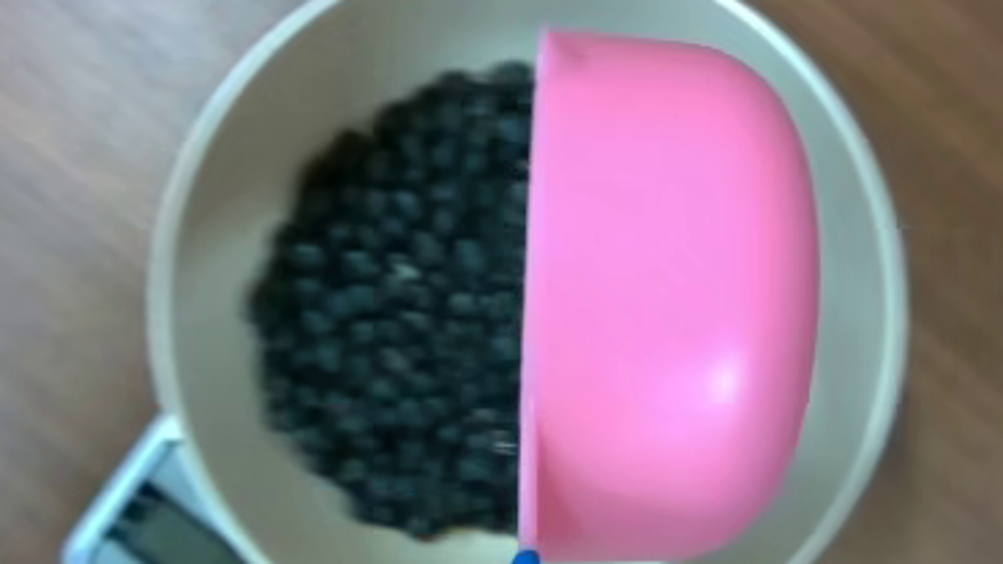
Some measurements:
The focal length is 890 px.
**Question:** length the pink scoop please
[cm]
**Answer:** around 6.9 cm

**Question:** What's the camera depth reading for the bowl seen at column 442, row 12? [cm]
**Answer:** around 21.6 cm

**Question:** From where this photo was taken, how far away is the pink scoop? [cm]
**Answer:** around 10.6 cm

